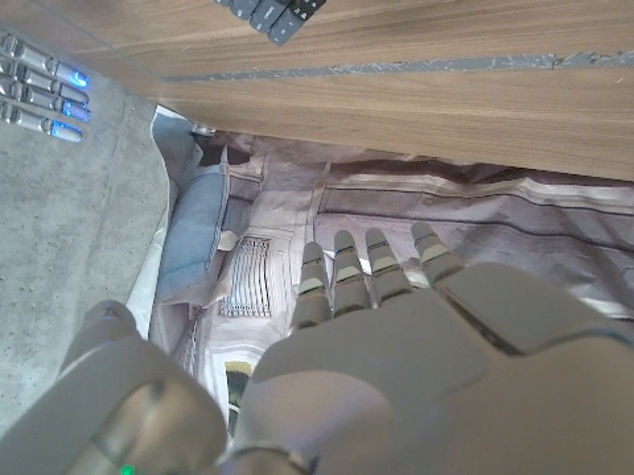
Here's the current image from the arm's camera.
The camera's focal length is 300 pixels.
- less depth (the spot at pixel (182, 215) vs the printed curtain at (547, 224)): The printed curtain at (547, 224).
- less depth (the spot at pixel (17, 161) vs the spot at pixel (534, 48)): The spot at pixel (534, 48).
- less depth (the spot at pixel (210, 120) vs the spot at pixel (525, 114)): The spot at pixel (525, 114).
- less depth (the spot at pixel (519, 119) vs the spot at pixel (35, 244)): The spot at pixel (519, 119).
- 3D dist the spot at pixel (182, 215) to the printed curtain at (547, 224): 850 millimetres.
